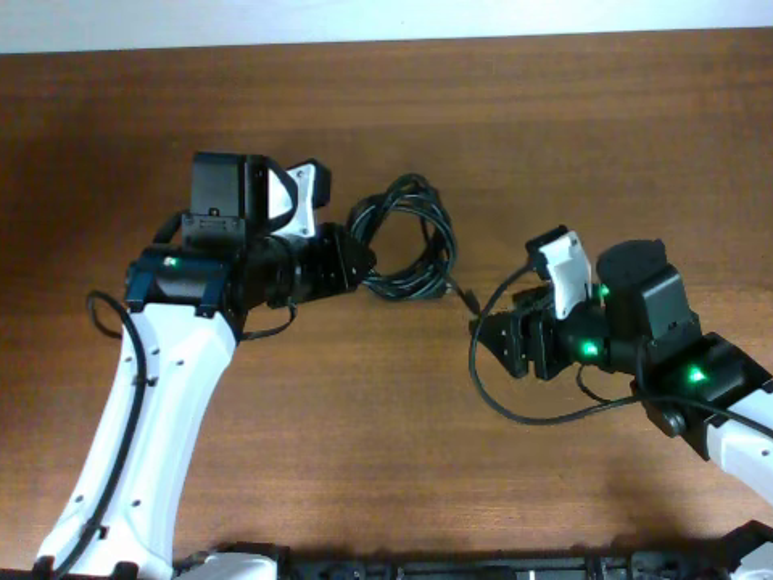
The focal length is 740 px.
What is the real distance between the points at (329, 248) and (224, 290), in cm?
16.6
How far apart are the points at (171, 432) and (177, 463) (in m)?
0.023
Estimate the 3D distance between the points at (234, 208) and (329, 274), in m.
0.126
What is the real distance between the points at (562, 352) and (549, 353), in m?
0.016
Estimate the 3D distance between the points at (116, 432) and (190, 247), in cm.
14.6
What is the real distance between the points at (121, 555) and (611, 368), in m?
0.419
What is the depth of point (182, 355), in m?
0.481
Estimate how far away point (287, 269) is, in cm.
63.4
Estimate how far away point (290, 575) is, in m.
0.702
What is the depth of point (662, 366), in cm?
60.3
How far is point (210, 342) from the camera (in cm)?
49.6
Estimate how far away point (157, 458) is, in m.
0.443
